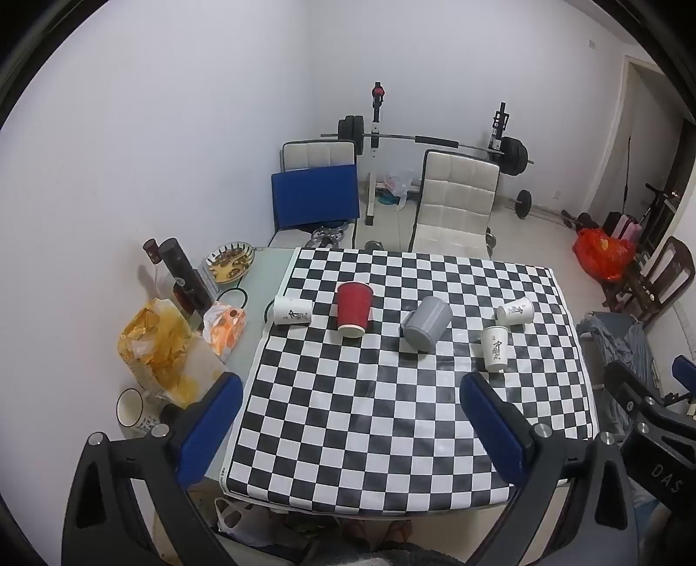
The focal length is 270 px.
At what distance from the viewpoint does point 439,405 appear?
514mm

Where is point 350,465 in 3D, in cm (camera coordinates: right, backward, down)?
(0.3, -44.4, 32.7)

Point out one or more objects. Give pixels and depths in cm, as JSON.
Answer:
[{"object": "dark bottle", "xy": [183, 272], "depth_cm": 52.5}, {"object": "red cup", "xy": [353, 308], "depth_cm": 60.2}, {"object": "food bowl", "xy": [231, 261], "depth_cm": 79.3}, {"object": "barbell rack", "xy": [435, 142], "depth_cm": 171.0}, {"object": "grey cup", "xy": [425, 322], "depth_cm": 56.0}, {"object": "checkered cloth", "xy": [348, 414], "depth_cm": 51.3}]

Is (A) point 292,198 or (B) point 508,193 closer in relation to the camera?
(A) point 292,198

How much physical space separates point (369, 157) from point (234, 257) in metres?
1.778

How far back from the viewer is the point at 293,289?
731 millimetres

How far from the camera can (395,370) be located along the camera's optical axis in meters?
0.573

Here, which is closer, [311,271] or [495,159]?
[311,271]

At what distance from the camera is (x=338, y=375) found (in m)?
0.571

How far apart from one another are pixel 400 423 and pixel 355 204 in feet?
3.815

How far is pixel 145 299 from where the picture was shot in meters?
0.535

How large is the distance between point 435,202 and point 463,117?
51.16 inches

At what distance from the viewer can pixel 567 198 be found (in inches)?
83.78

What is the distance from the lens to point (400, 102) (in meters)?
1.809

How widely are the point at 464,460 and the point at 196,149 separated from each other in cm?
108.0

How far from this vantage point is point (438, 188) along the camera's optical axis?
49.38 inches

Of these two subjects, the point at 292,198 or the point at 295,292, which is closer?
the point at 295,292

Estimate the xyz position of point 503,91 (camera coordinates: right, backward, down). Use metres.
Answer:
(1.338, -1.515, -1.773)
